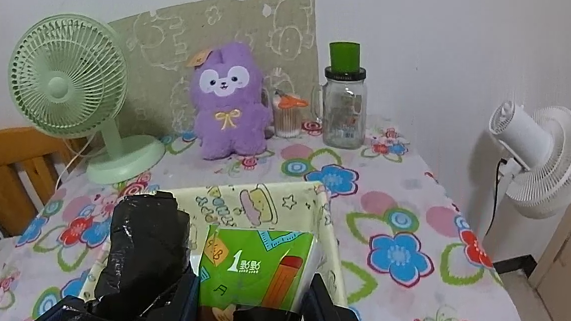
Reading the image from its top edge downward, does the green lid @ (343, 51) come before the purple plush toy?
Yes.
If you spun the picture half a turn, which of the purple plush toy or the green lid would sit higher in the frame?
The purple plush toy.
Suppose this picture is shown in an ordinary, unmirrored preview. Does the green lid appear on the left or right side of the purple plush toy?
Right.
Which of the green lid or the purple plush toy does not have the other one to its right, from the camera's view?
The green lid.
